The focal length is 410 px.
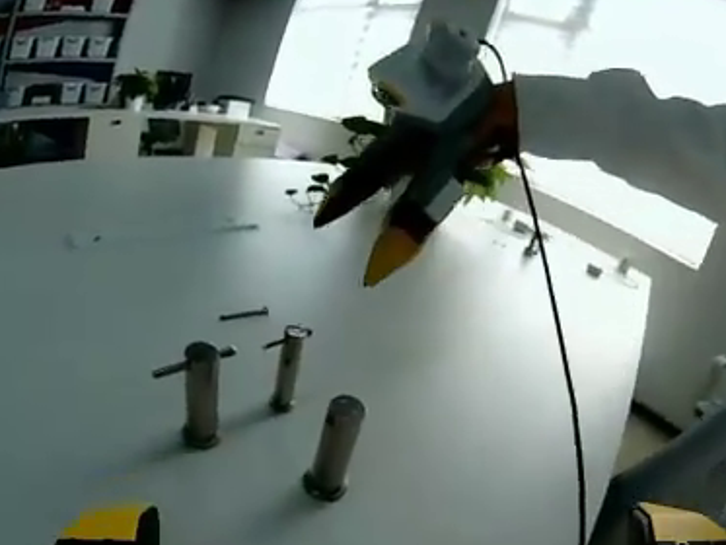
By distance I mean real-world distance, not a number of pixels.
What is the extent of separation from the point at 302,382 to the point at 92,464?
0.562ft

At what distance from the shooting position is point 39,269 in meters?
0.349

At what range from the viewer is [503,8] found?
2.315 meters

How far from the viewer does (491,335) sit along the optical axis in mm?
482

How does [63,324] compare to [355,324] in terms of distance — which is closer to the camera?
[63,324]

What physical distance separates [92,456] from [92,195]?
1.900 feet

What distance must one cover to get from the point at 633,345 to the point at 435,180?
576 millimetres

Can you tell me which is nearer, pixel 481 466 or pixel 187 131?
pixel 481 466

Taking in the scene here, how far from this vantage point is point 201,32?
450.2 cm

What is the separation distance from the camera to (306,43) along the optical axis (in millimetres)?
3658

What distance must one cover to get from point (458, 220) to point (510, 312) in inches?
23.93

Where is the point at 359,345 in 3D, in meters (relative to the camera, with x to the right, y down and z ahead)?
(-0.004, 0.068, 0.381)

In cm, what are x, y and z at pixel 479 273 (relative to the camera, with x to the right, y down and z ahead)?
(20.7, -0.1, 71.3)

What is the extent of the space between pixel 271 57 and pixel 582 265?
13.038ft

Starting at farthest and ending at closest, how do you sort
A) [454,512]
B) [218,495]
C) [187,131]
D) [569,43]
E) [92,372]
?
[187,131], [569,43], [92,372], [454,512], [218,495]

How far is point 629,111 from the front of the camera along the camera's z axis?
0.811 feet

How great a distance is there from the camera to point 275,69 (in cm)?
393.0

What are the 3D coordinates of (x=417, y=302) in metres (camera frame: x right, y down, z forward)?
(0.069, 0.038, 0.516)

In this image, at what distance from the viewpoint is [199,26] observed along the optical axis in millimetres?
4446

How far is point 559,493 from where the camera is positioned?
0.251 m

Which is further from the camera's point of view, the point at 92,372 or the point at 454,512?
the point at 92,372

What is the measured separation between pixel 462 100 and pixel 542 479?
286mm

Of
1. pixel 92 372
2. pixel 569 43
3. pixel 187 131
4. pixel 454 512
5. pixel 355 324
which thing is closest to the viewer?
pixel 454 512
